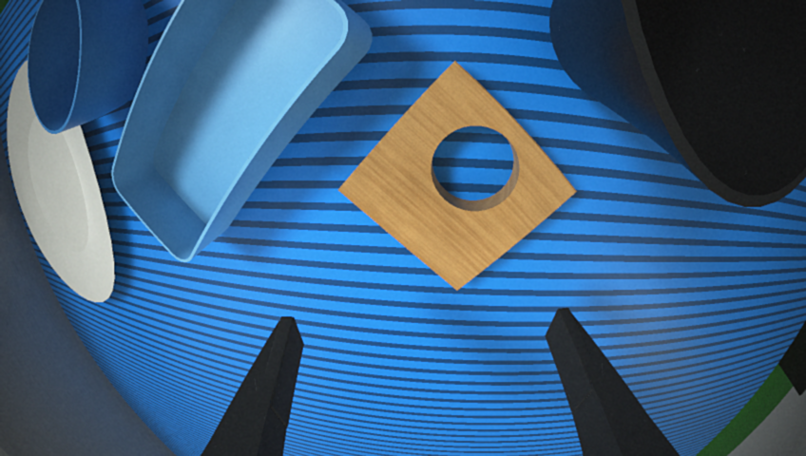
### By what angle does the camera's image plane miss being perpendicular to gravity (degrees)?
about 27 degrees

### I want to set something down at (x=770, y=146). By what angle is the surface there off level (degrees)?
about 80 degrees

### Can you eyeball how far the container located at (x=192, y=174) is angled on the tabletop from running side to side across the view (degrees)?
about 45 degrees

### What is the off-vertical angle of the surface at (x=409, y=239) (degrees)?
about 90 degrees

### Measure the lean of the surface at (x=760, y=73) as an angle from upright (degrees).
about 10 degrees

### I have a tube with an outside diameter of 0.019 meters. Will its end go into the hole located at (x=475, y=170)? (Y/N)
Y

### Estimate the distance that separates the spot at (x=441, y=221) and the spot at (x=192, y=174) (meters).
about 0.136 meters

